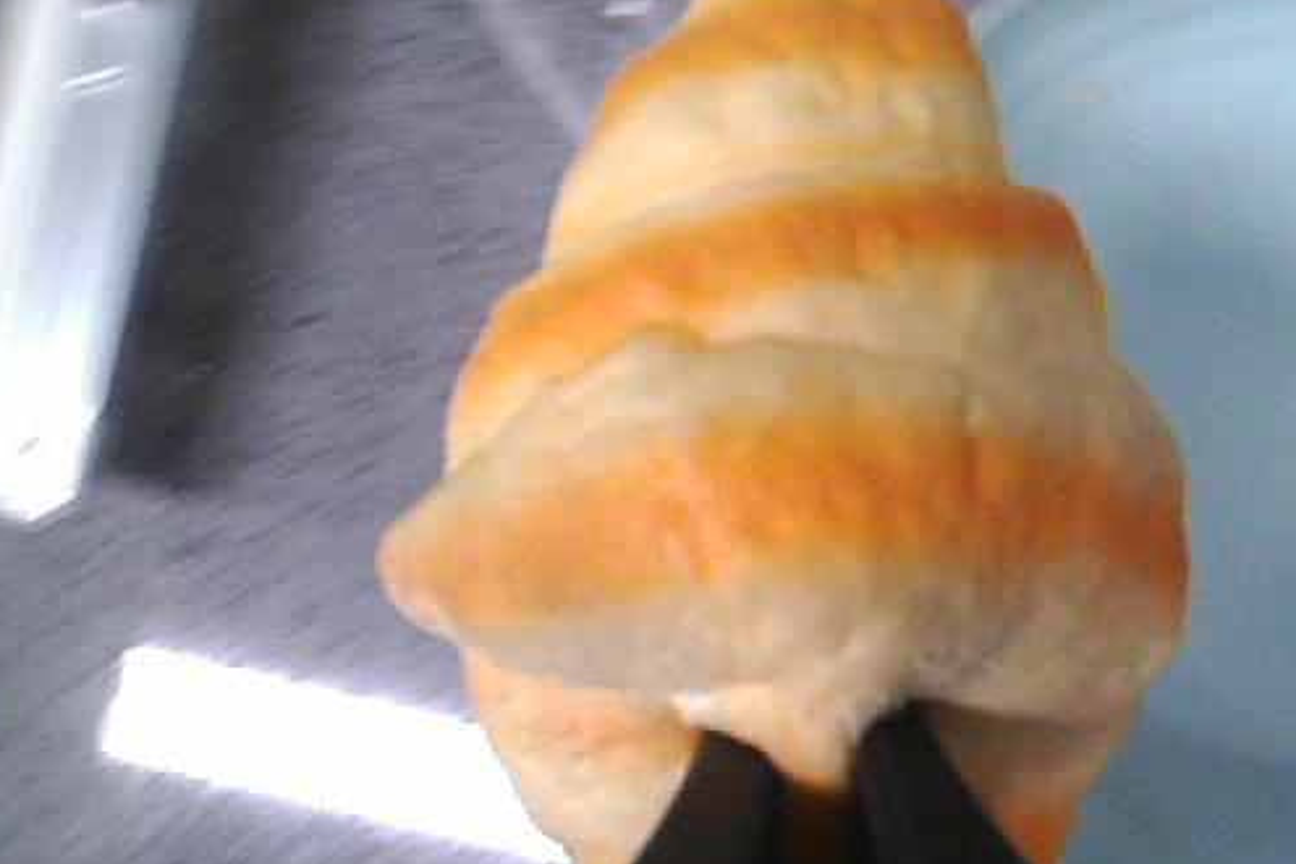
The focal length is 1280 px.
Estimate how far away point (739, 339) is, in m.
0.110
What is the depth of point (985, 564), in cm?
10.7
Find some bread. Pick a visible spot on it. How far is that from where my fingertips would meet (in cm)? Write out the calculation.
Where the fingertips would meet: pixel (831, 800), depth ≈ 11.7 cm
Bread: pixel (810, 454), depth ≈ 10.2 cm
Ahead = object depth − fingertip depth = 10.2 − 11.7 = -1.5 cm
Right of the fingertips ≈ -0.2 cm
Down from the fingertips ≈ -3.2 cm
Straight-line distance = √(ahead² + right² + down²) = √((-1.5)² + (-0.2)² + (-3.2)²) = 3.5 cm
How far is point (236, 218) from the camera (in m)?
0.280
